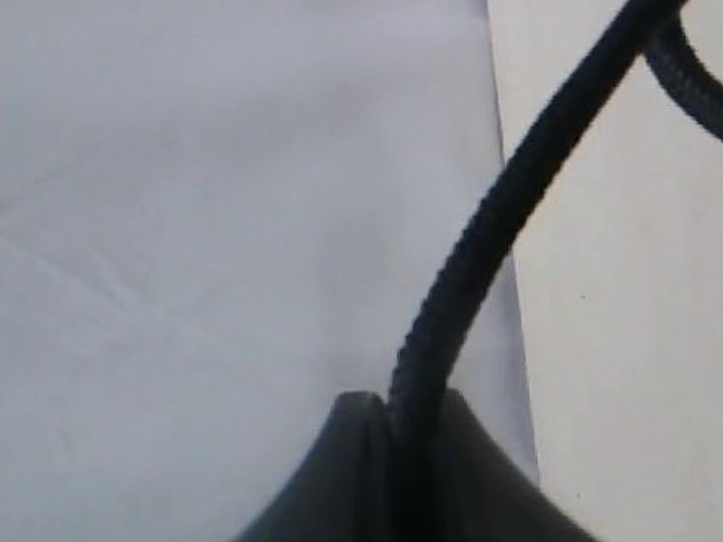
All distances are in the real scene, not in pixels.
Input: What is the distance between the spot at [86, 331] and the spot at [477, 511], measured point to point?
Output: Roughly 15.4 inches in a straight line.
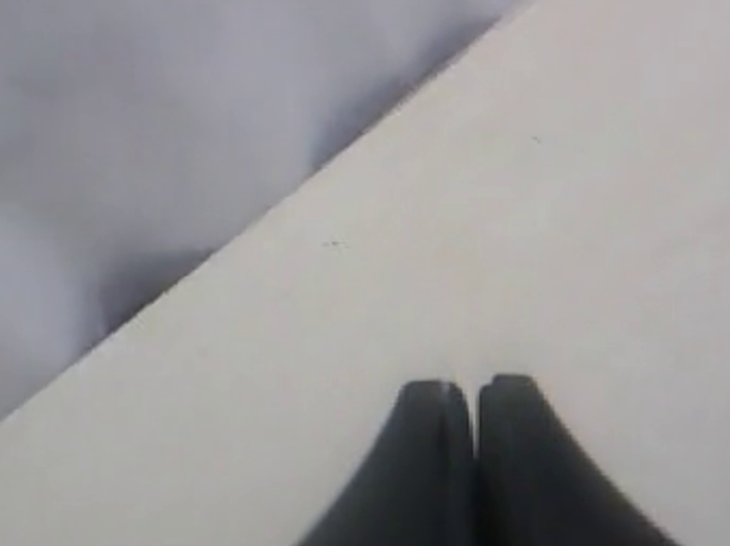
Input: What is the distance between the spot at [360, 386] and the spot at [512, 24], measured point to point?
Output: Roughly 8.8 inches in a straight line.
